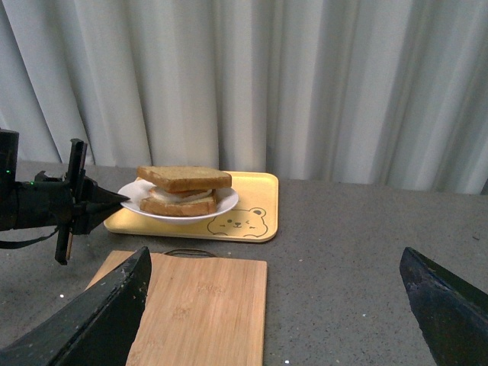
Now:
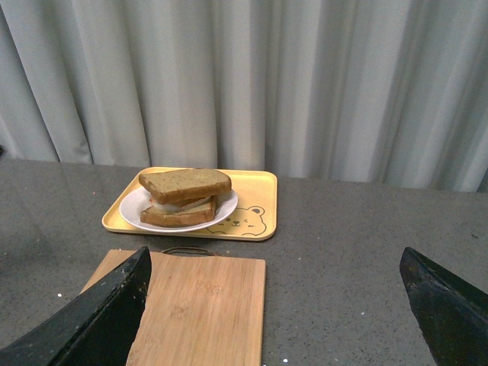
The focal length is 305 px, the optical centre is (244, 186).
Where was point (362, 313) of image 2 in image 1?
[363, 315]
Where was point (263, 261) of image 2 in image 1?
[264, 263]
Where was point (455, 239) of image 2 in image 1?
[456, 241]
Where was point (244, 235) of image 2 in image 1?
[245, 237]
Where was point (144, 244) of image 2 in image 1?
[145, 244]
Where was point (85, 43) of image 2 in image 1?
[88, 45]
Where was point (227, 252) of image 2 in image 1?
[229, 253]
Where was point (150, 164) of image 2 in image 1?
[152, 164]
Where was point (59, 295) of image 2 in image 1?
[62, 296]
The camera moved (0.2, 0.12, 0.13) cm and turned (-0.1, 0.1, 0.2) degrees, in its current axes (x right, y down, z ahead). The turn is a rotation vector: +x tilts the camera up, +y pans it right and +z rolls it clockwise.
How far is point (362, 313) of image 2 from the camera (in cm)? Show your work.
Same point in image 1: (363, 315)
Lens distortion: small
With the camera's turn undone = (363, 315) rotated by (0.1, -0.1, -0.2) degrees = (363, 314)
Parallax in x = 363 - 362 = 1 px, too small to triangulate
Estimated depth ~ 39.1 cm
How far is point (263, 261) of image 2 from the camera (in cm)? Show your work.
Same point in image 1: (264, 263)
Lens distortion: small
With the camera's turn undone = (264, 263) rotated by (0.1, -0.1, -0.2) degrees = (264, 262)
Parallax in x = 264 - 263 = 1 px, too small to triangulate
Estimated depth ~ 45.0 cm
